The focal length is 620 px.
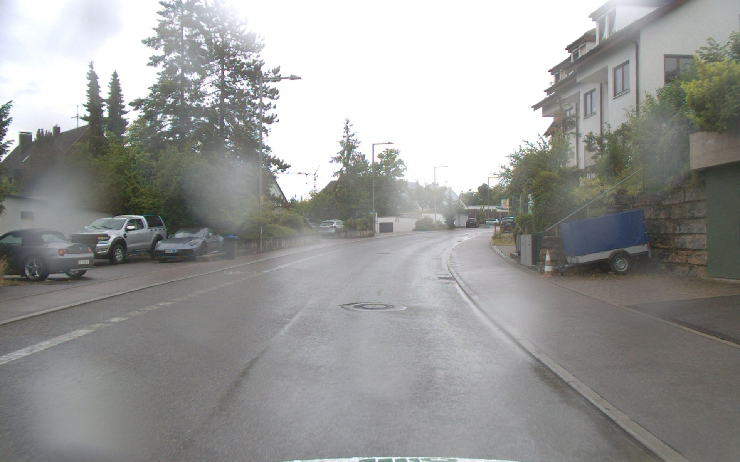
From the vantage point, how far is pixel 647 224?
17.6m

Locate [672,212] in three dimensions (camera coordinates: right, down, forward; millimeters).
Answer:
(8194, -384, 17180)

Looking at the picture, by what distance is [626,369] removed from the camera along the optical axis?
6.69 metres

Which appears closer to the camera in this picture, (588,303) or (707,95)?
(588,303)

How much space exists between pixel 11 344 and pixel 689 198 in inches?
620

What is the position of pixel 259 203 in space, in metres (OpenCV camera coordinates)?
(-5.95, -1.18, 31.86)

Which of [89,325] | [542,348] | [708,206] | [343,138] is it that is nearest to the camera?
[542,348]

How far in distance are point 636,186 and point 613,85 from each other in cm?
936

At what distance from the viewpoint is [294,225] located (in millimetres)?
37972

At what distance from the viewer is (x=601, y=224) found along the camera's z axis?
17.7 meters

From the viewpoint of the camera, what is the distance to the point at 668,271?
16.8 meters

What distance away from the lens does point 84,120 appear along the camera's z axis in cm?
5184

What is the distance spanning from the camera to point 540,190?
22.2 metres

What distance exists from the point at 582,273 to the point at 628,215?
2.07 metres

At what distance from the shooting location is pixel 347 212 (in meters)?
58.9

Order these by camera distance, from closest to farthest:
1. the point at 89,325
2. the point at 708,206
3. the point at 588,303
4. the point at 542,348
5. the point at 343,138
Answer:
the point at 542,348 → the point at 89,325 → the point at 588,303 → the point at 708,206 → the point at 343,138

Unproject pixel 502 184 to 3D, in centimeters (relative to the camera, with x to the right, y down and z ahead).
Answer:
(475, -153, 2349)

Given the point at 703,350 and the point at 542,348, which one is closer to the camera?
the point at 703,350

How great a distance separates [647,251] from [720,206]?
3.24 m

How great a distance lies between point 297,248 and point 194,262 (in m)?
12.4

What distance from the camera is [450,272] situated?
844 inches

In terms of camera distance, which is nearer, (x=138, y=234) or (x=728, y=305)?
(x=728, y=305)

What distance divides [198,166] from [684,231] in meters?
20.7
